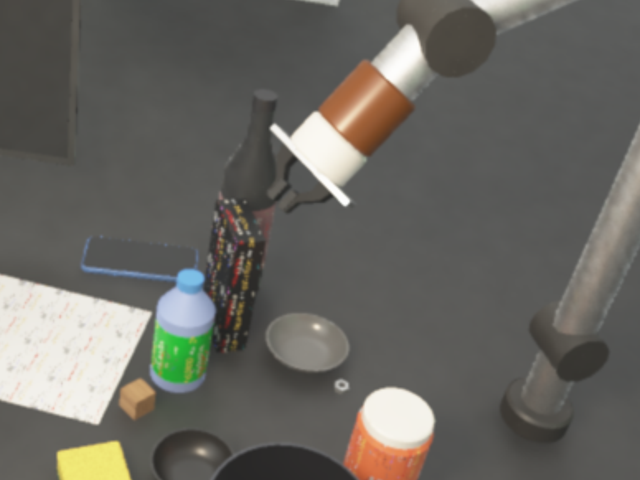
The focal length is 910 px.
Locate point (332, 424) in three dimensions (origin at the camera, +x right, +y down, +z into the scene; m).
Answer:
(0.015, 0.226, 1.124)

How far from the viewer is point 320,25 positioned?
2.15 metres

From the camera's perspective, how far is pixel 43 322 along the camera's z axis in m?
1.17

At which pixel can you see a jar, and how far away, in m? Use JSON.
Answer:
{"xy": [390, 449], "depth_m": 0.945}

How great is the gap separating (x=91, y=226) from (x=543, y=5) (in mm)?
786

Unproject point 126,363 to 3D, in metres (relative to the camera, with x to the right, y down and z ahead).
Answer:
(-0.243, 0.155, 1.141)

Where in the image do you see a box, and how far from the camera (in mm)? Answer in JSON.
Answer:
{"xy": [233, 272], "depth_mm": 1113}

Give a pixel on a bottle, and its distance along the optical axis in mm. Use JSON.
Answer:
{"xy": [182, 335], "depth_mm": 1064}

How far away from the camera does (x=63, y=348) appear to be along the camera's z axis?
3.742 feet

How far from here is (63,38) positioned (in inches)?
44.75

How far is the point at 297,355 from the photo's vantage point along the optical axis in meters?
1.21

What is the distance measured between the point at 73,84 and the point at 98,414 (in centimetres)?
42.4

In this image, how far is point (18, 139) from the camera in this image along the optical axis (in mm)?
1218

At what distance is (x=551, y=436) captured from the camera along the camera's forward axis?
1157mm

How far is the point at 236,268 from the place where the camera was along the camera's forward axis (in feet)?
3.64
